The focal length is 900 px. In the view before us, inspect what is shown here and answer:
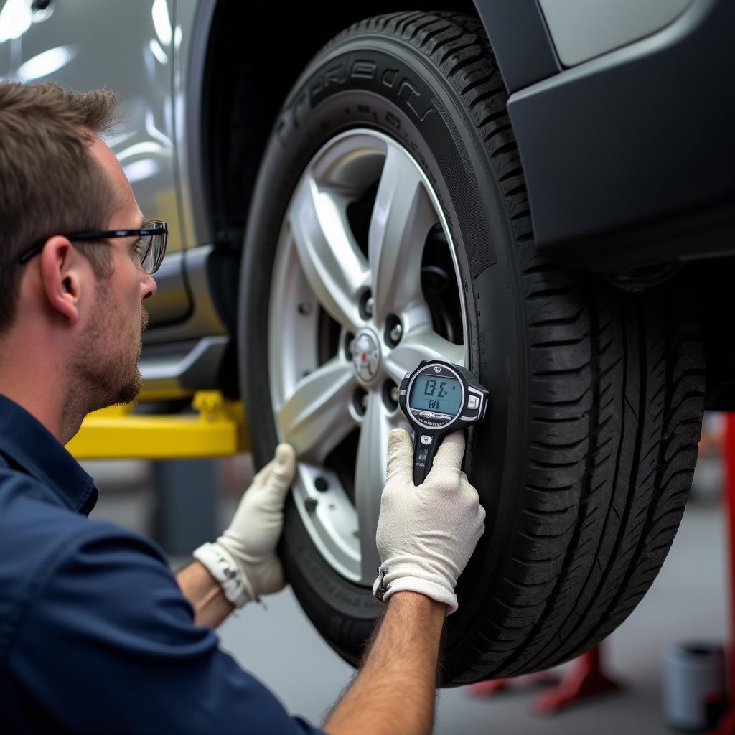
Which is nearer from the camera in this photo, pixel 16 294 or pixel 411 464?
pixel 16 294

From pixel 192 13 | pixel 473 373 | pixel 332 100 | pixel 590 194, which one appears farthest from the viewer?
pixel 192 13

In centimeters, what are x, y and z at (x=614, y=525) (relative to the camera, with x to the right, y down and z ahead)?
(28, 18, 101)

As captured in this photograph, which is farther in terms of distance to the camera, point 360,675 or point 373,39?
point 373,39

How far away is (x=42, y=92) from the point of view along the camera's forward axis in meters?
0.93

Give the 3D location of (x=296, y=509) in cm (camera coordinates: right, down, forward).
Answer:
(-12, 23, 146)

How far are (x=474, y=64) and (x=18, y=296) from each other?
22.4 inches

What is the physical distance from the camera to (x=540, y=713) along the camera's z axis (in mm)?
3322

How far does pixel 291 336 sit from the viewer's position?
1.49 metres

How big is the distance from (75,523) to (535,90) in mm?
575

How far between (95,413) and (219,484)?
23.5 feet

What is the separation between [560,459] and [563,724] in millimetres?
2592

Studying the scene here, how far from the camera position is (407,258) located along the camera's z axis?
116 cm

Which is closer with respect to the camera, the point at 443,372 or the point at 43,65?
the point at 443,372

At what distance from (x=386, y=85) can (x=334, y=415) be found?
488 mm

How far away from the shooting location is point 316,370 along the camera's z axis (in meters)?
1.41

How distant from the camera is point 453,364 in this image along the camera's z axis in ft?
3.36

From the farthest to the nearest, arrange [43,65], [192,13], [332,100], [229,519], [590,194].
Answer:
1. [229,519]
2. [43,65]
3. [192,13]
4. [332,100]
5. [590,194]

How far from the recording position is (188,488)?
20.6ft

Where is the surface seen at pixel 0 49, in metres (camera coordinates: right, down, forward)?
(-0.79, -0.68, 1.92)

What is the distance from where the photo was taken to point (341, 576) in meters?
1.33

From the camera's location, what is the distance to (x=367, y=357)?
1229 mm

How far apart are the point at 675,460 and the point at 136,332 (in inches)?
24.6
